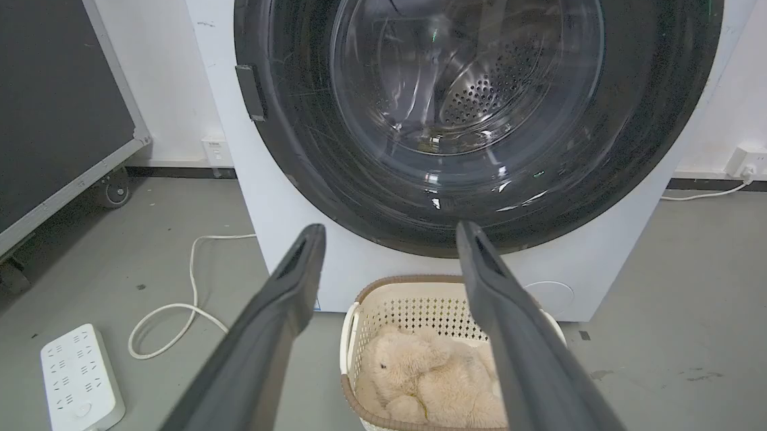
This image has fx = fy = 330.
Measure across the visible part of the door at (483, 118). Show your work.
True size ≈ 47.0 cm
Opposite edges: (263, 118), (689, 118)
Size in pixels = 689 − 263 = 426 px
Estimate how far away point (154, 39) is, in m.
0.884
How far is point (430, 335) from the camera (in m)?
0.583
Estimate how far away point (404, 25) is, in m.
0.388
